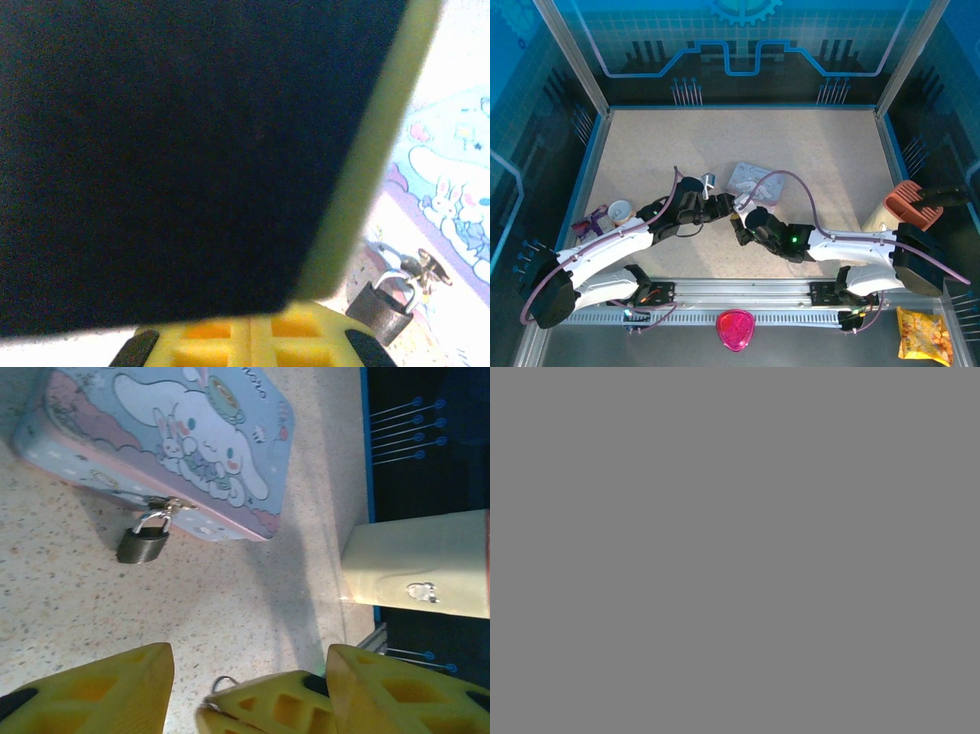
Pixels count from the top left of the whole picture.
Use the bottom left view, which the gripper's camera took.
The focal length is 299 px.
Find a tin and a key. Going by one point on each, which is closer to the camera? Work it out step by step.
Tin: at (93, 421), depth ≈ 13.7 cm
Key: at (220, 682), depth ≈ 29.3 cm
Compare the depths: 13.7 < 29.3
Closer to the camera: tin
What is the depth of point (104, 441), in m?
0.14
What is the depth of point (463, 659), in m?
0.59
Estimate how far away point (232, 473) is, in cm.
20.7
